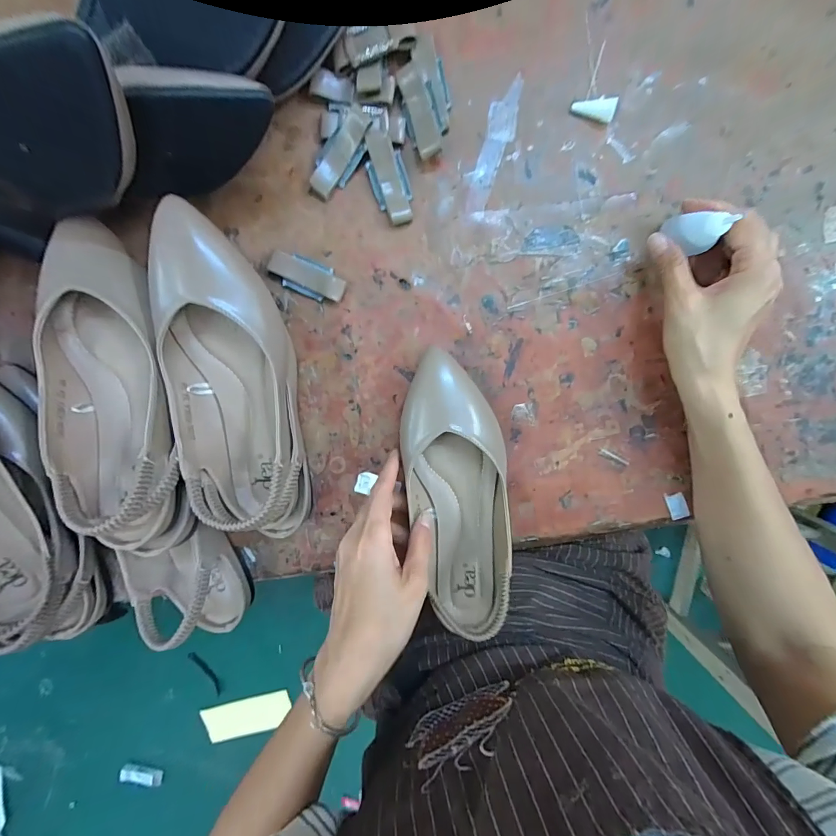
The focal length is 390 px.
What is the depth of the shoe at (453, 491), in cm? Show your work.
Opposite edges: (439, 348), (479, 642)
Real size parallel to the image plane ≈ 24.2 cm
Size in pixels = √((479 − 439)² + (642 − 348)²) = 297 px
Distance from the camera = focal length × real size / size in pixels = 390 × 24.2 / 297 = 31.8 cm
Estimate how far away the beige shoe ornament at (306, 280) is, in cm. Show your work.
Opposite edges: (267, 262), (344, 293)
Real size parallel to the image plane ≈ 7.0 cm
Size in pixels = √((344 − 267)² + (293 − 262)²) = 83 px
Distance from the camera = focal length × real size / size in pixels = 390 × 7.0 / 83 = 32.9 cm
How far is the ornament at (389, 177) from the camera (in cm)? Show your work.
Opposite edges: (371, 127), (401, 225)
Real size parallel to the image plane ≈ 8.2 cm
Size in pixels = √((401 − 371)² + (225 − 127)²) = 102 px
Distance from the camera = focal length × real size / size in pixels = 390 × 8.2 / 102 = 31.4 cm
